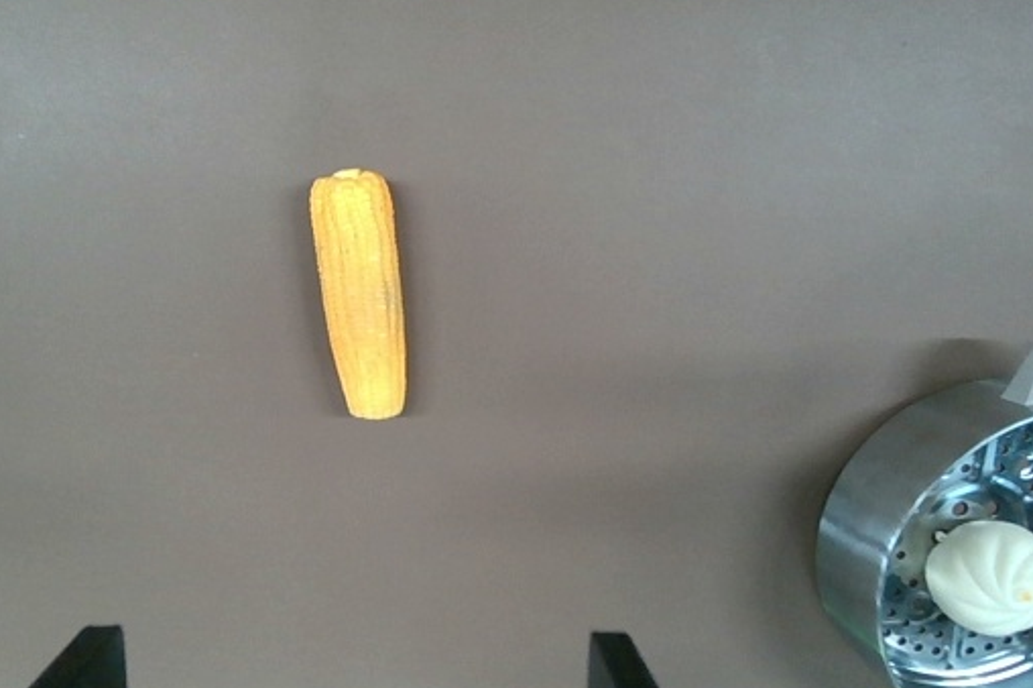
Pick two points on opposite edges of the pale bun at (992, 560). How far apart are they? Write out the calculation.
Real size ≈ 7.9 cm
Edge pixels: (992, 520), (992, 636)
Apparent size = 636 - 520 = 116 px
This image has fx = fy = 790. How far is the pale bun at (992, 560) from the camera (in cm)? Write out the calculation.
Depth = focal length · real size / apparent size = 790 · 7.9 / 116 = 53.8 cm
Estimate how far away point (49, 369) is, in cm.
52.1
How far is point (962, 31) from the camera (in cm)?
48.8
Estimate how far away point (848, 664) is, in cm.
57.9
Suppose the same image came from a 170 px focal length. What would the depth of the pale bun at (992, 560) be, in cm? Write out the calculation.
Depth = focal length · real size / apparent size = 170 · 7.9 / 116 = 11.6 cm
